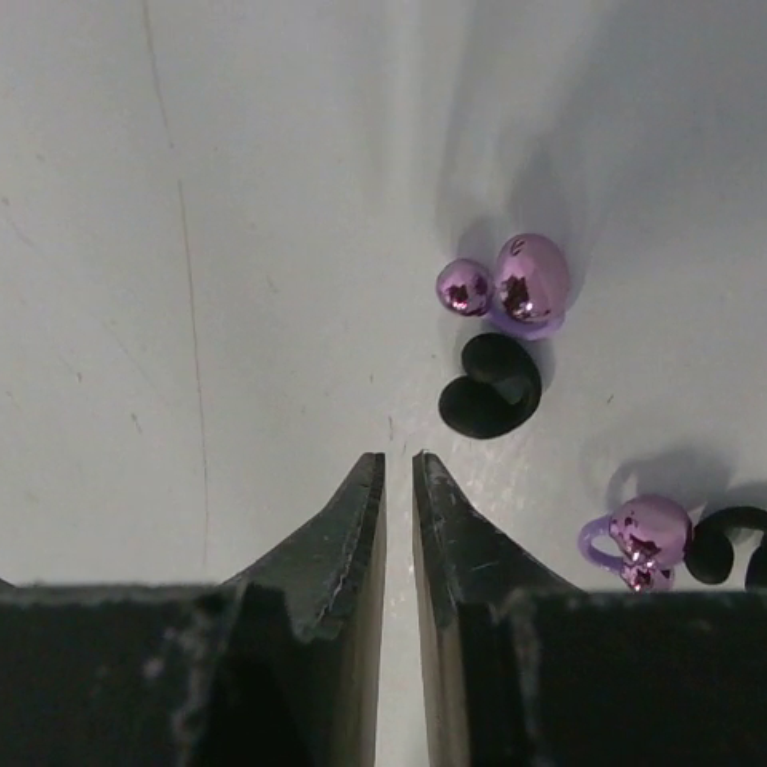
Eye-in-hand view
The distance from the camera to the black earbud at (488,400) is 16.6 centimetres.
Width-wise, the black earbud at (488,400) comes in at 1.9 centimetres.
